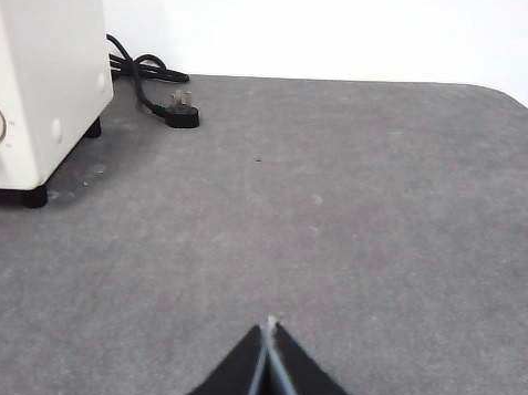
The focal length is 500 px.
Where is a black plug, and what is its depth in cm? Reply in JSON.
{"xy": [179, 116], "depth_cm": 55.0}
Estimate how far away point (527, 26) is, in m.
0.71
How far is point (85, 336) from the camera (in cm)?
28.4
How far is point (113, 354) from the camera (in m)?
0.28
